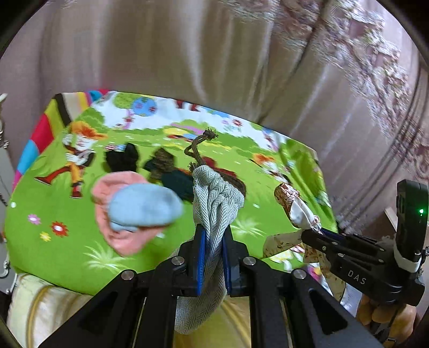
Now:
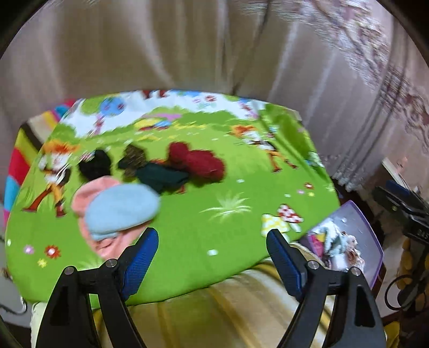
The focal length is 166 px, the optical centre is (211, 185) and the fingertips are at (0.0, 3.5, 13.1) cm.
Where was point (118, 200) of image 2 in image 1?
[146, 197]
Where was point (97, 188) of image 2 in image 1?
[123, 181]
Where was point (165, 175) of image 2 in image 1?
[190, 185]
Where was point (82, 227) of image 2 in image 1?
[99, 214]
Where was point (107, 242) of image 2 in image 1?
[123, 235]
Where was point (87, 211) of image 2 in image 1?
[111, 200]
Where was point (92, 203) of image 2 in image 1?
[117, 193]
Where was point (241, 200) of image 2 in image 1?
[255, 224]
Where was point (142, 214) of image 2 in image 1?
[168, 216]
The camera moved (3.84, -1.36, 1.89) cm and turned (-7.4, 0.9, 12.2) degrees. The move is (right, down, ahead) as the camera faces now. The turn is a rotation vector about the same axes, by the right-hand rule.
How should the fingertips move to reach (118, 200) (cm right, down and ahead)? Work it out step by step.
Same point in image 1: (146, 197)
Lens distortion: too large to triangulate
Estimated depth ≈ 21.9 cm
Right of the camera ≈ -13.9 cm
Down from the camera ≈ 2.3 cm
Offset = (right, down, depth) − fingertips = (-13.9, 2.3, 21.9) − (0.0, 3.5, 13.1) = (-13.9, -1.2, 8.8) cm
Is that point where the fingertips would close? no
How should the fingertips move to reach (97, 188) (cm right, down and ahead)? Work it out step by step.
Same point in image 1: (123, 181)
Lens distortion: too large to triangulate
Estimated depth ≈ 23.2 cm
Right of the camera ≈ -19.1 cm
Down from the camera ≈ 0.6 cm
Offset = (right, down, depth) − fingertips = (-19.1, 0.6, 23.2) − (0.0, 3.5, 13.1) = (-19.1, -2.9, 10.1) cm
Is that point where the fingertips would close? no
